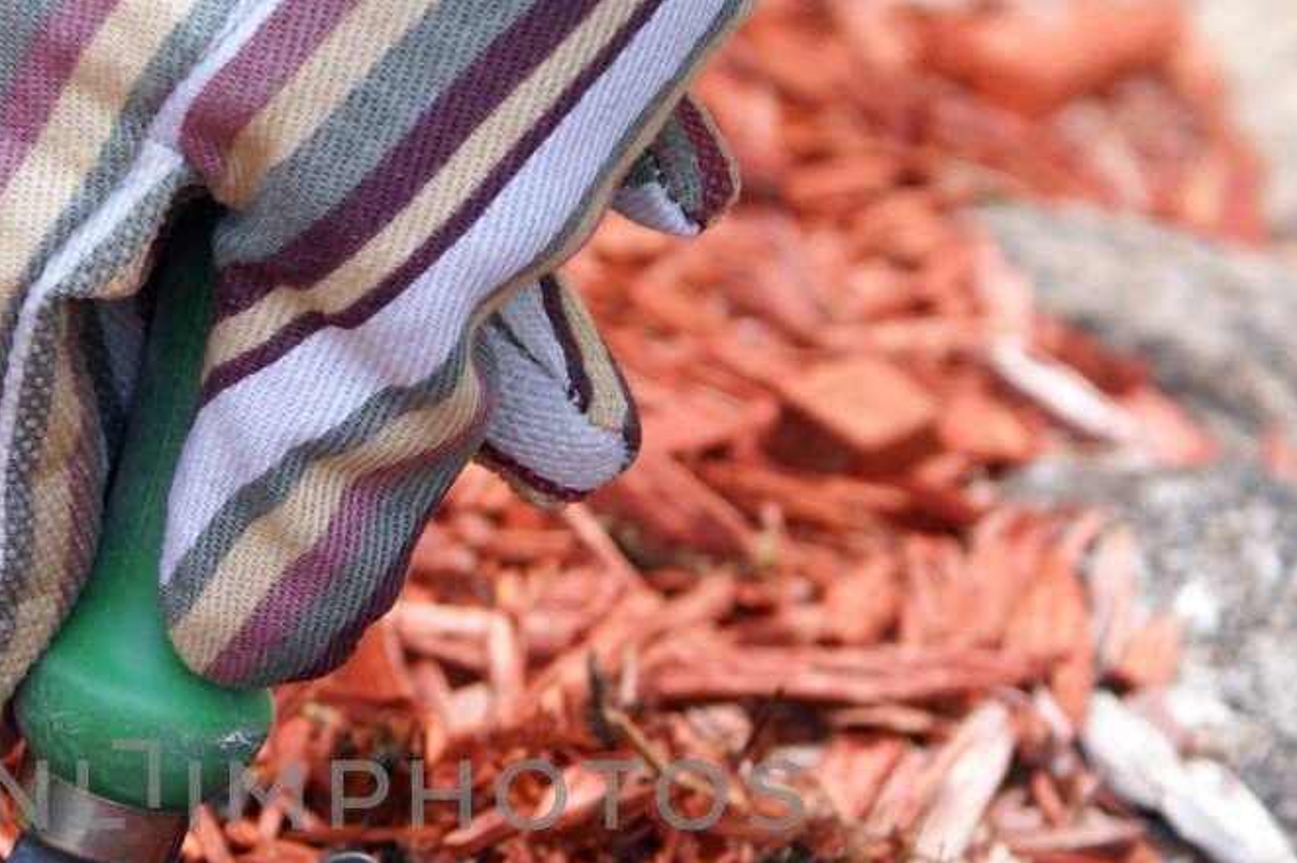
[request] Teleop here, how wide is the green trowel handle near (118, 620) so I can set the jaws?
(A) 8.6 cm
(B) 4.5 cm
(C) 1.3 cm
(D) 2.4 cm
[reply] D
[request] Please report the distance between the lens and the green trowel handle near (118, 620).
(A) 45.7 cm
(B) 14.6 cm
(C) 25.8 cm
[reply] A
